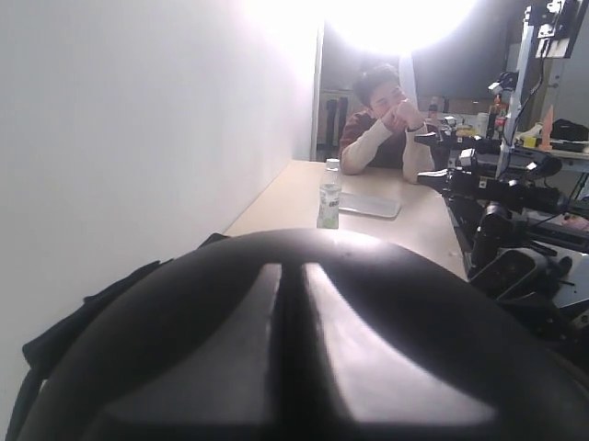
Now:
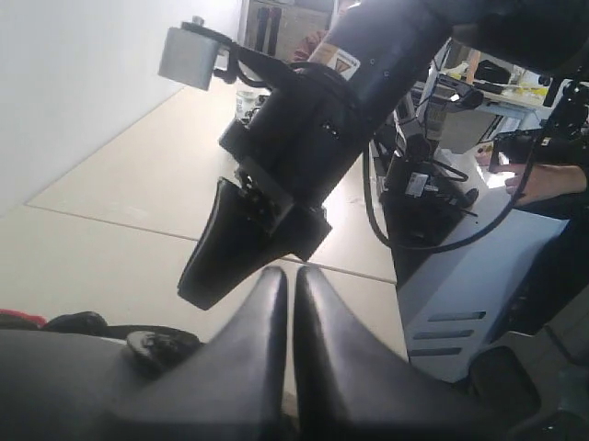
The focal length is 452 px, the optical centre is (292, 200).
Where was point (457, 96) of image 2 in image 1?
[534, 165]
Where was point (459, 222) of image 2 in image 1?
[558, 292]
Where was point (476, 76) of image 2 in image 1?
[552, 136]
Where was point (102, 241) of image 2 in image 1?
hidden
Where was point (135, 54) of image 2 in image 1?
[235, 169]
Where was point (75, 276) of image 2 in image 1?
hidden
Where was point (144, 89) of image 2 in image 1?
[242, 196]
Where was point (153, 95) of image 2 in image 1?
[249, 199]
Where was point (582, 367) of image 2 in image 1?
out of view
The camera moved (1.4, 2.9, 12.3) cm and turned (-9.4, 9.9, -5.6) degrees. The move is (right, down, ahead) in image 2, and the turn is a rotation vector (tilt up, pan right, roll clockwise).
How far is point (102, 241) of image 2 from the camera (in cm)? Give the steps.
Match in image 1: hidden, so can't triangulate
Estimated depth ≈ 75.9 cm
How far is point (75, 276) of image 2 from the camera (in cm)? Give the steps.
Match in image 1: hidden, so can't triangulate
Estimated depth ≈ 68.1 cm
